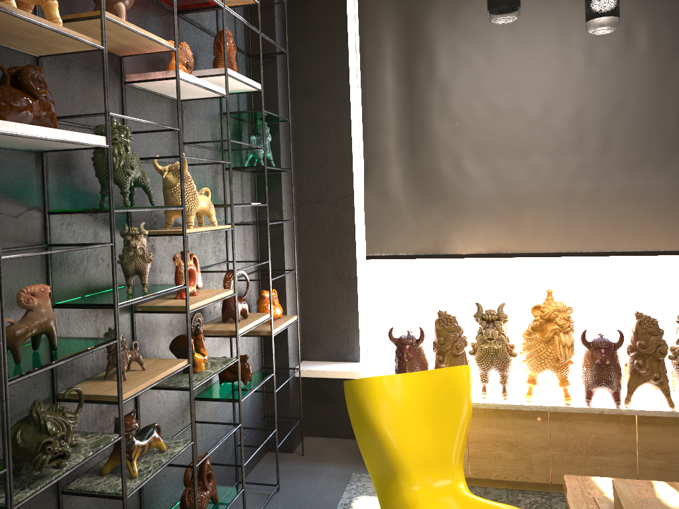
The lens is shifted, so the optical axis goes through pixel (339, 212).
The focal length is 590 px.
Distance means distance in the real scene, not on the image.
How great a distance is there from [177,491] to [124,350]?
1068mm

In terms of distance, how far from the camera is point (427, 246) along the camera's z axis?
13.4 feet

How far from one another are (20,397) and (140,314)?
724 mm

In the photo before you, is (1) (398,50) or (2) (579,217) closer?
(2) (579,217)

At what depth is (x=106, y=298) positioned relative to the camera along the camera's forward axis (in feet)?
7.17

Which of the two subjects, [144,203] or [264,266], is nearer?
[144,203]

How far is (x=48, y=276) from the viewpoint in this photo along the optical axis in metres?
2.09

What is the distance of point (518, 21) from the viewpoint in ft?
12.8

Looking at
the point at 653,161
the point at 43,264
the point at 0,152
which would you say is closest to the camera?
the point at 0,152

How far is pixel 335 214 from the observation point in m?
4.23

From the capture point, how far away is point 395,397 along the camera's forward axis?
9.15 feet

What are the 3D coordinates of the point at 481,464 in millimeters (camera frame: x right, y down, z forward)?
(831, 1475, 3427)

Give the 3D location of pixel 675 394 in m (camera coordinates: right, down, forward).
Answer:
(1.95, 1.06, 3.41)

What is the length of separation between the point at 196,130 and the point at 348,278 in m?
1.60

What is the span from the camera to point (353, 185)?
4190mm

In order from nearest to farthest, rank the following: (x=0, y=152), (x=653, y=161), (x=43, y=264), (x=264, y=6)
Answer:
(x=0, y=152) < (x=43, y=264) < (x=653, y=161) < (x=264, y=6)

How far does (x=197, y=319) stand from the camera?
2844mm

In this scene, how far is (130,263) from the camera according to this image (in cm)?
224

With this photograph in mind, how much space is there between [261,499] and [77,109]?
2445 mm

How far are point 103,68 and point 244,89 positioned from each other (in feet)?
4.78

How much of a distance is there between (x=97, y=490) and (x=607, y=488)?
89.7 inches

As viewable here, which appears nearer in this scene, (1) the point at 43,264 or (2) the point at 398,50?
(1) the point at 43,264

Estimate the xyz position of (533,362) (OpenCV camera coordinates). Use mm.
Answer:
(1095, 848, 3310)
